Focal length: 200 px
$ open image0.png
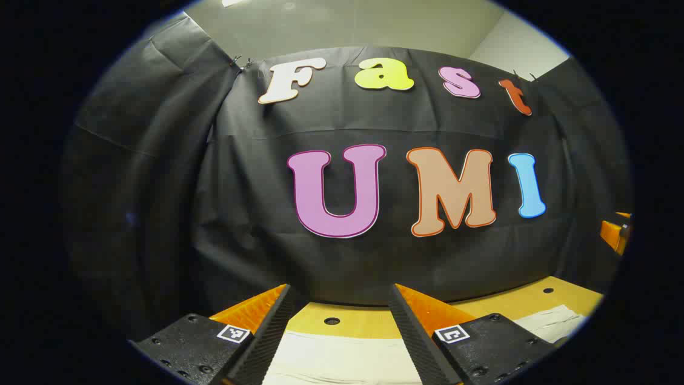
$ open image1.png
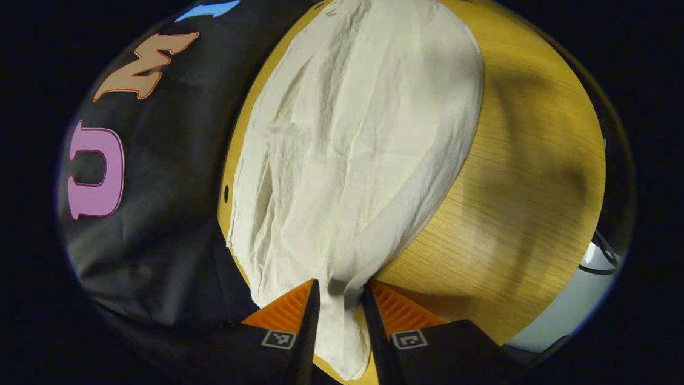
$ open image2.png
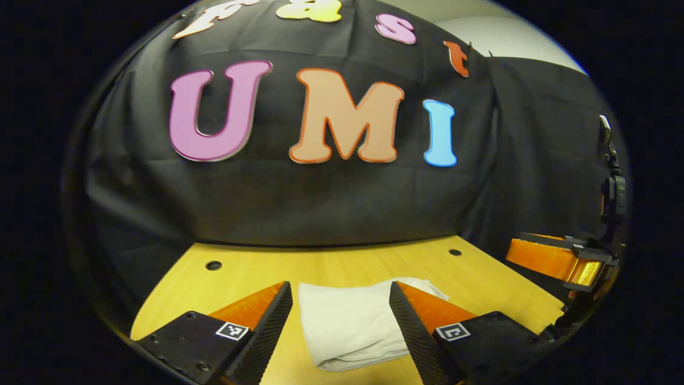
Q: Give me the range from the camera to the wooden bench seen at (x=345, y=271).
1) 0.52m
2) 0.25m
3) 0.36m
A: 1) 0.52m
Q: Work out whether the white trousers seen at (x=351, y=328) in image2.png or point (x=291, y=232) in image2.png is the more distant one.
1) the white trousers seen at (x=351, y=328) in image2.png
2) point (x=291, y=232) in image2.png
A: 2) point (x=291, y=232) in image2.png
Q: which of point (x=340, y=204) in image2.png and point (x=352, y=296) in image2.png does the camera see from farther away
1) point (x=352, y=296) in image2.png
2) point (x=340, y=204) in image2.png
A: 2) point (x=340, y=204) in image2.png
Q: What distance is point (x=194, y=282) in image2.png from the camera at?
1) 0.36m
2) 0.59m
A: 1) 0.36m
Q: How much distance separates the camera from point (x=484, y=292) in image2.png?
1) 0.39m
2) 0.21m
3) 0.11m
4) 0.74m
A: 1) 0.39m
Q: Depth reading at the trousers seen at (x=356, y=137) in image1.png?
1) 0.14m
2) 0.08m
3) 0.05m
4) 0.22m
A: 1) 0.14m
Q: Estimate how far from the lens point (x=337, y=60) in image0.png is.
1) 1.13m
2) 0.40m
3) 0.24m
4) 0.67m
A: 4) 0.67m
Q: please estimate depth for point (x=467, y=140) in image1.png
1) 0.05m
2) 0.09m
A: 2) 0.09m
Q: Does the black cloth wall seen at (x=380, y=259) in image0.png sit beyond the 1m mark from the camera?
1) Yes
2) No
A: 2) No
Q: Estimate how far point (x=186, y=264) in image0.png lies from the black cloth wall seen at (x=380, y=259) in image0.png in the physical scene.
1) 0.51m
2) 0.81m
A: 2) 0.81m
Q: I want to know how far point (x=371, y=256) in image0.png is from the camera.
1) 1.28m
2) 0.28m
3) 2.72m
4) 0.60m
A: 4) 0.60m
